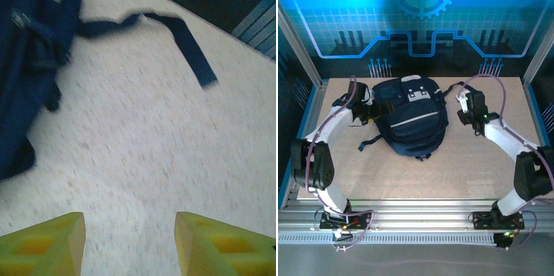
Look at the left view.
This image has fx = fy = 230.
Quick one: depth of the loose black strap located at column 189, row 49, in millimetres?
Approximately 339 mm
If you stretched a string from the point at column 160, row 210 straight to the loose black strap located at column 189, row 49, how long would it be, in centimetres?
Approximately 23.6 cm
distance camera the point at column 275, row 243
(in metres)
Approximately 0.066 m
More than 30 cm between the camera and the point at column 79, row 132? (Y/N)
N
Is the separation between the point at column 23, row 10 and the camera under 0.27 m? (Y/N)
Y
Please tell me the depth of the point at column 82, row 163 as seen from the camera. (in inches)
Approximately 9.3 in
